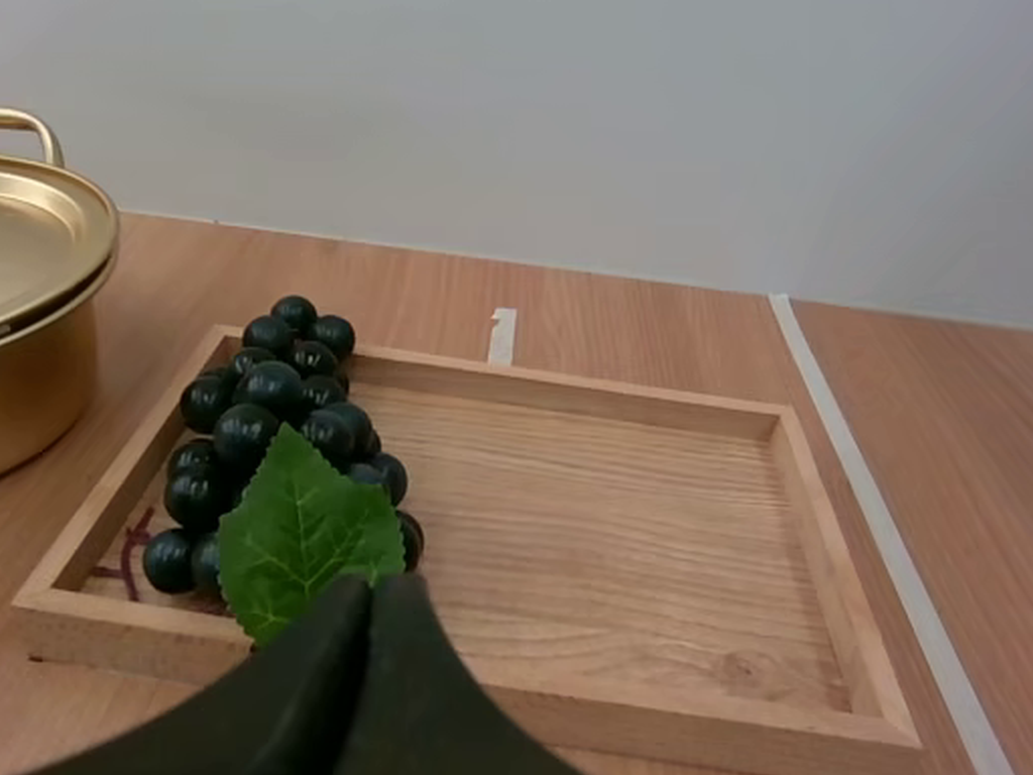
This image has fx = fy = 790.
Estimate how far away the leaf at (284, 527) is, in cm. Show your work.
Actual span ≈ 4.5 cm
Edges: (221, 561), (366, 485)
Apparent span = sqrt((366 - 221)^2 + (561 - 485)^2) = 164 px
Distance = focal length * actual span / apparent span = 790 * 4.5 / 164 = 21.7 cm
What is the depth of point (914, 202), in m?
0.438
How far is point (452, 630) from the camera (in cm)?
25.1
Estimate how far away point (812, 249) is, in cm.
46.1
